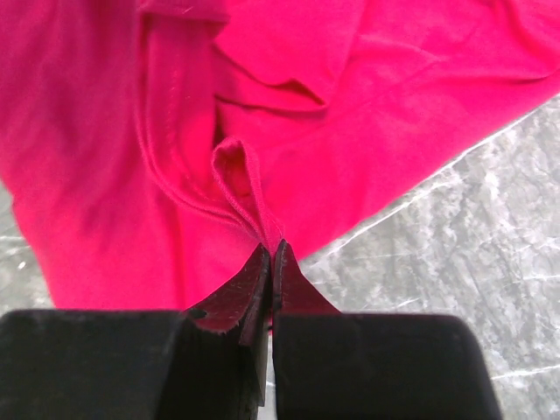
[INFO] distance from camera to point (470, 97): 0.221 metres
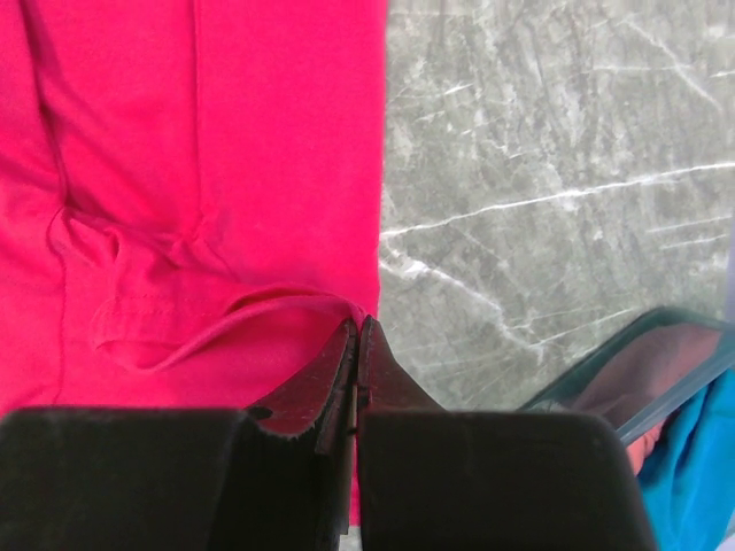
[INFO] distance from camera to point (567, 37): 0.257 metres
